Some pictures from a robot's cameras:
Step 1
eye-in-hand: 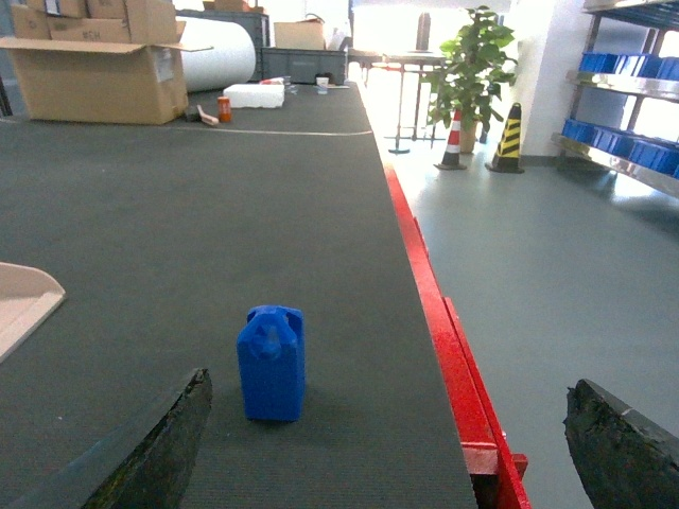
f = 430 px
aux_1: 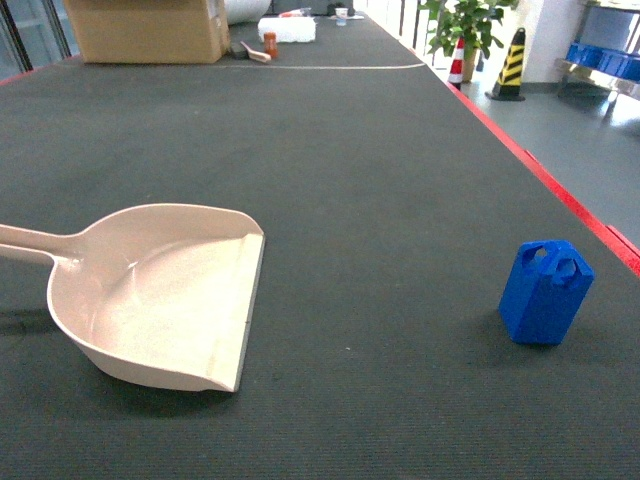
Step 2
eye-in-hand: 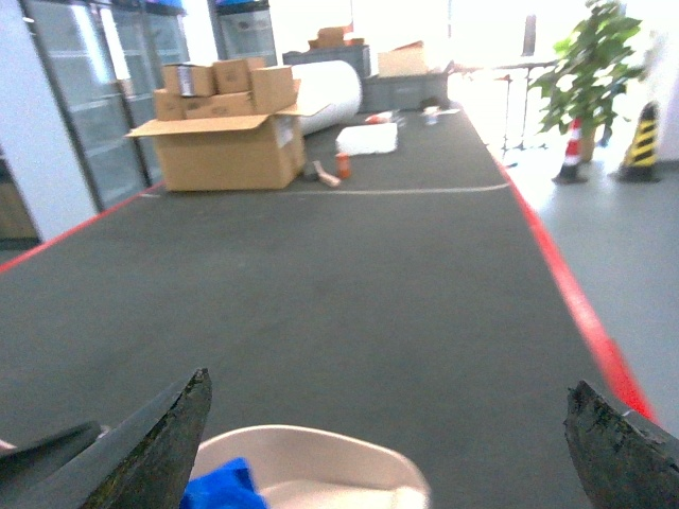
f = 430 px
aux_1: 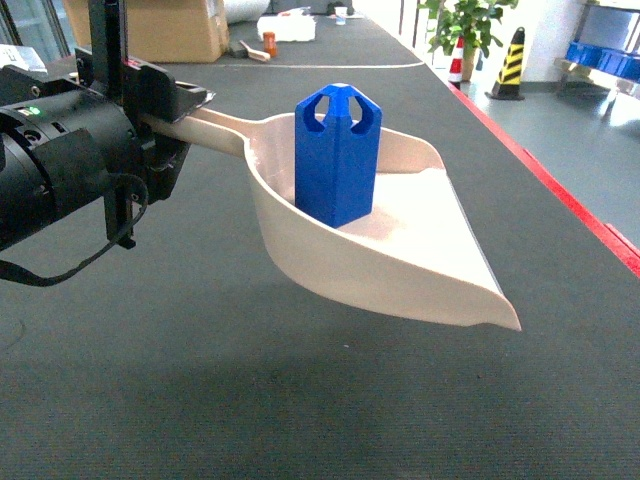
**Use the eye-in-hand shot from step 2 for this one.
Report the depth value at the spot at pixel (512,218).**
Around 1104 millimetres.

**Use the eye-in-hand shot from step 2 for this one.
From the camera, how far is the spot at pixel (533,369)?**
Maybe 606 millimetres.

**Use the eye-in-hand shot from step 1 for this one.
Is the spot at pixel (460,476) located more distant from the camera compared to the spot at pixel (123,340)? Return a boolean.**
False

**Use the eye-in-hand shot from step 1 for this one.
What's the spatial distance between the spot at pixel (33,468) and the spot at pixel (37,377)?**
That's roughly 113 millimetres.

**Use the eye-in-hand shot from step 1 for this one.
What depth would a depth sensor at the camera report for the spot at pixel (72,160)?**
Somewhere near 1063 millimetres.

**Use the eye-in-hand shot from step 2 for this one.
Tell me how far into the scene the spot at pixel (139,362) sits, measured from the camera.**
Around 698 millimetres.

